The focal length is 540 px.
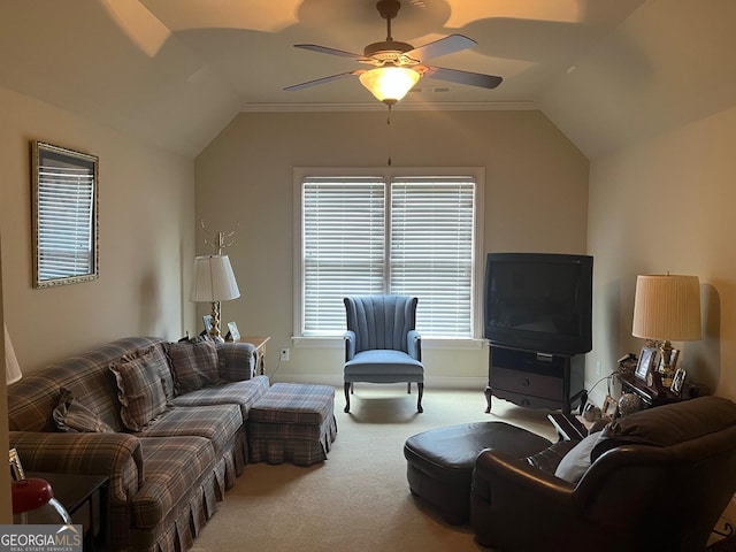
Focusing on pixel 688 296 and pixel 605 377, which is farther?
pixel 605 377

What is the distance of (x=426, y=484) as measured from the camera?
2.98 metres

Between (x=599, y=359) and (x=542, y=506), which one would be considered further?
(x=599, y=359)

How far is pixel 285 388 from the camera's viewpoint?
403 centimetres

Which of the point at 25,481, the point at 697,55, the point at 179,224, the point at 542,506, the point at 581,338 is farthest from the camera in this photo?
the point at 179,224

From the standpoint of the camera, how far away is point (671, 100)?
3338mm

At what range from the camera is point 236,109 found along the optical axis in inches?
205

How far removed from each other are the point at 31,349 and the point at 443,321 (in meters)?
3.63

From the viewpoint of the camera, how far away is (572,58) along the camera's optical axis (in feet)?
12.6

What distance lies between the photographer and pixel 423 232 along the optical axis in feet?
17.7

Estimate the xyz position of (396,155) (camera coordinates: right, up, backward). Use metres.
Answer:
(0.28, 1.19, -5.30)

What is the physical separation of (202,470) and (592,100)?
12.4 ft

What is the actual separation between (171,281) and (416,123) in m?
2.76

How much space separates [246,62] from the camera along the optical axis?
13.2 feet

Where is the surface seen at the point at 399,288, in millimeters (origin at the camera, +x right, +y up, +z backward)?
(322, -123, -5461)

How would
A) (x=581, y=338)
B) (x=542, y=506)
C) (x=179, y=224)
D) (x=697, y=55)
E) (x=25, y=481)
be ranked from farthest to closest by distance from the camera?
(x=179, y=224) → (x=581, y=338) → (x=697, y=55) → (x=542, y=506) → (x=25, y=481)

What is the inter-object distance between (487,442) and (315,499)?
1.06 meters

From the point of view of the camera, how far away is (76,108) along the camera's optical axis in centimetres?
330

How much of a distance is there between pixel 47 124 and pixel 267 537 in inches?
102

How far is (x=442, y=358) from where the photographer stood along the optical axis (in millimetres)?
5441

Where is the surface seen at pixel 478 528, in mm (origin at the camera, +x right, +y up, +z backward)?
(532, -1209, -2566)

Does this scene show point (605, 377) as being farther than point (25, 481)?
Yes

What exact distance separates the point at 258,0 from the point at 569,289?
3.05 m
